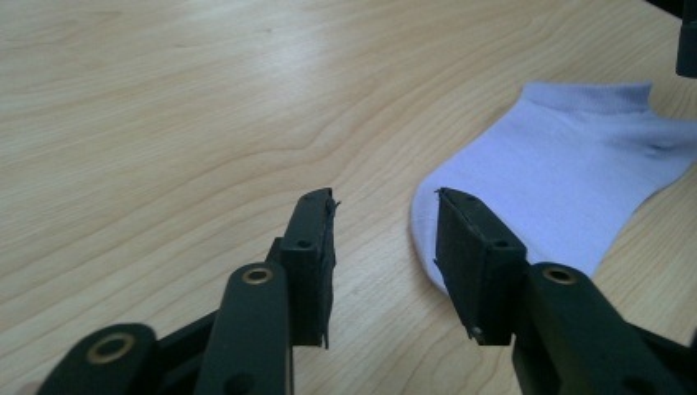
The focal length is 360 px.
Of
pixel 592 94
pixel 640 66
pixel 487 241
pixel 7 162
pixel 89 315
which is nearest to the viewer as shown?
pixel 487 241

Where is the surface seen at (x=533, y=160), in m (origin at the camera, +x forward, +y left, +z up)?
(0.189, -0.098, 0.020)

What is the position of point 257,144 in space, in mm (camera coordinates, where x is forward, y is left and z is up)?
(179, 46, 27)

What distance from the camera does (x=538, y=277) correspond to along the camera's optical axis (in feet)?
0.228

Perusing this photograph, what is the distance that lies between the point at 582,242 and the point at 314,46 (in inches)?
7.28

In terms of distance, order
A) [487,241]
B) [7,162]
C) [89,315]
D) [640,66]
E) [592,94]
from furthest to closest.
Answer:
1. [640,66]
2. [592,94]
3. [7,162]
4. [89,315]
5. [487,241]

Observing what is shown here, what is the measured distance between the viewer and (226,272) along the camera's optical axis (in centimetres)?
14.2

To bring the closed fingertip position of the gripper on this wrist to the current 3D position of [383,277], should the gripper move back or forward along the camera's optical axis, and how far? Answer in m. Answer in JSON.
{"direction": "forward", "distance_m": 0.034}

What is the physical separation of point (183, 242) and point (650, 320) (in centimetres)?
19.7

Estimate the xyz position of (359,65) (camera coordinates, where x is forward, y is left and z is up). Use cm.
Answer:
(22.1, -0.6, 8.2)

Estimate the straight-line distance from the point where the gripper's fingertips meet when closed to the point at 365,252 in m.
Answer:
0.042

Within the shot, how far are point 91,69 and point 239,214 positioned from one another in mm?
128

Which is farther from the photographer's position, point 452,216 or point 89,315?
point 89,315

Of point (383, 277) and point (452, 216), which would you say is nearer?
point (452, 216)

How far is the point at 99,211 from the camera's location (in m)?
0.150

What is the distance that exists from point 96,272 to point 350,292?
99mm

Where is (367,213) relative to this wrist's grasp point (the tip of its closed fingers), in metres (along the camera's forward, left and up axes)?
(0.050, 0.001, 0.000)

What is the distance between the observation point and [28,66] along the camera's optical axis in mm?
191

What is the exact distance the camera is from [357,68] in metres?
0.219

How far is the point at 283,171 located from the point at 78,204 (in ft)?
0.288

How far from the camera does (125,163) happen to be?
16.4 centimetres

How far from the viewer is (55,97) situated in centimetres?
18.1

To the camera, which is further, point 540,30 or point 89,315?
point 540,30

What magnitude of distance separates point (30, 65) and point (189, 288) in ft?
0.537

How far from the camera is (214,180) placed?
0.165 metres

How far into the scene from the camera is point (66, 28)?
0.212m

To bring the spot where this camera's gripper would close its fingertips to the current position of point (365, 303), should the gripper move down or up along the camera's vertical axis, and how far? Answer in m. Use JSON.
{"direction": "down", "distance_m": 0.034}
